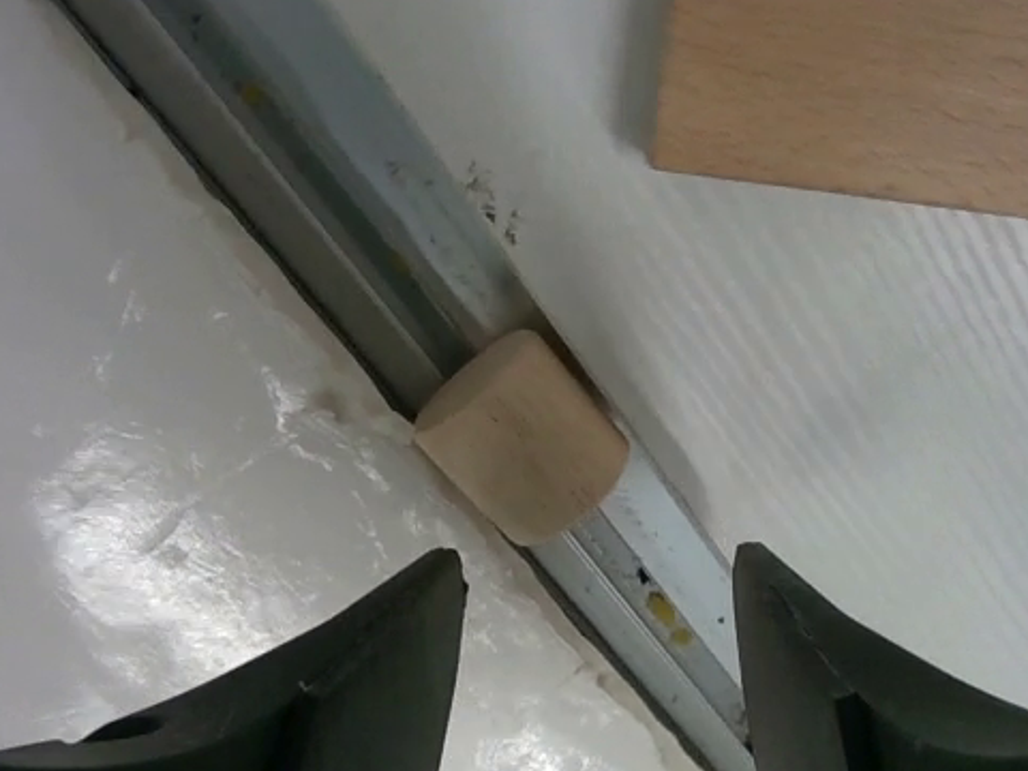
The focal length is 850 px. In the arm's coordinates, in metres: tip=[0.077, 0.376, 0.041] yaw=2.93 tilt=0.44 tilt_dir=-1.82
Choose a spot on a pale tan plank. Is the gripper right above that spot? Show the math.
Pale tan plank: at (821, 71)
Going straight down, the gripper lands at: (599, 489)
Gap right in the image ≈ 0.033 m
Gap up in the image ≈ 0.080 m
Image right, in the arm's axes = (cos(yaw), sin(yaw)) = (cos(2.93), sin(2.93)) = (-0.978, 0.210)
Image up, in the arm's axes = (-sin(yaw), cos(yaw)) = (-0.210, -0.978)
Move = gap right · image right + gap up · image up = 0.033 · (-0.978, 0.210) + 0.080 · (-0.210, -0.978) = (-0.049, -0.071) m
Target = tip + move = (0.077, 0.376) + (-0.049, -0.071) = (0.028, 0.305) m
Length of the move = √((-0.049)² + (-0.071)²) = 0.086 m
Lined up (within 0.02 m)? 0.086 ≥ 0.02, so no
